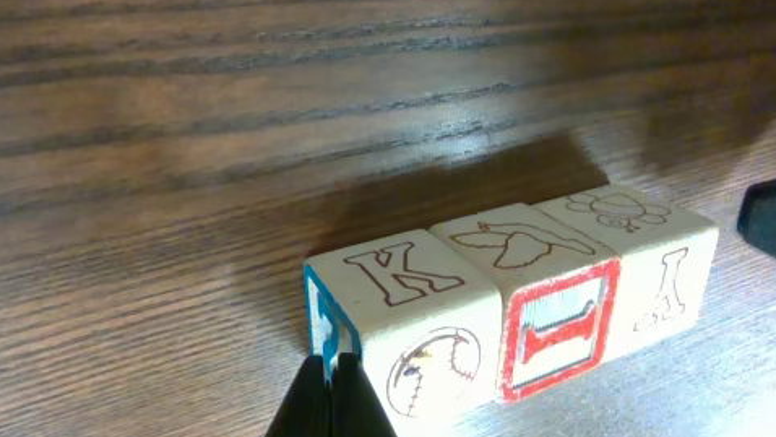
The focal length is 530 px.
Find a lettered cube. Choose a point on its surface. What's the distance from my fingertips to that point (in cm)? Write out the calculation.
Where the fingertips would meet: pixel (330, 383), depth ≈ 9.5 cm
Lettered cube: pixel (552, 268), depth ≈ 10.7 cm
Ahead = object depth - fingertip depth = 10.7 - 9.5 = 1.2 cm
Right of the fingertips ≈ 4.5 cm
Down from the fingertips ≈ -1.9 cm
Straight-line distance = √(ahead² + right² + down²) = √(1.2² + 4.5² + (-1.9)²) = 5.0 cm
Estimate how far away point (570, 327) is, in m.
0.112
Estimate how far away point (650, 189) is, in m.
0.154
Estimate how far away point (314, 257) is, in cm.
11.4
